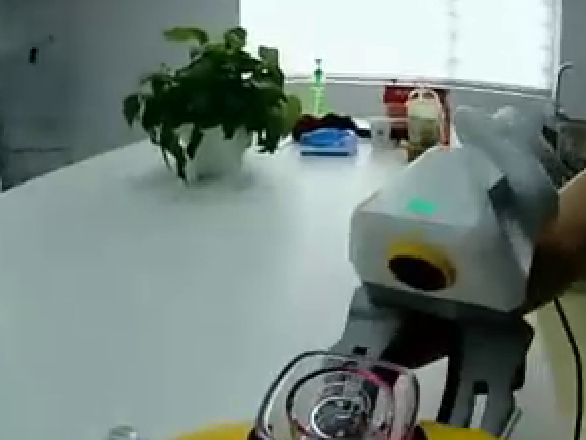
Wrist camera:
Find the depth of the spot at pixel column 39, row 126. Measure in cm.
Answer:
297.7
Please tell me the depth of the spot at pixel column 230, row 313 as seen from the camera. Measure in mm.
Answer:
445
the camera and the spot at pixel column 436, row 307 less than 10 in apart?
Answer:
yes
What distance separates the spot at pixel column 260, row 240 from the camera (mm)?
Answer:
622
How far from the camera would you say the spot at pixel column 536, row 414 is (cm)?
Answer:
27.2
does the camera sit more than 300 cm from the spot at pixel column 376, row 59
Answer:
no
